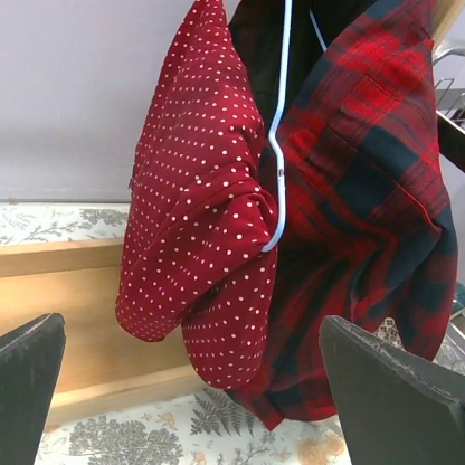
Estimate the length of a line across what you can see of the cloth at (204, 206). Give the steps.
Actual span ≈ 31.6 cm
Edges: (187, 353), (227, 28)
Apparent span = √((227 - 187)² + (353 - 28)²) = 327 px
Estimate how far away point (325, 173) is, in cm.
36.6
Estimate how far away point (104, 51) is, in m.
0.61
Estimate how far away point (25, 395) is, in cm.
11.7
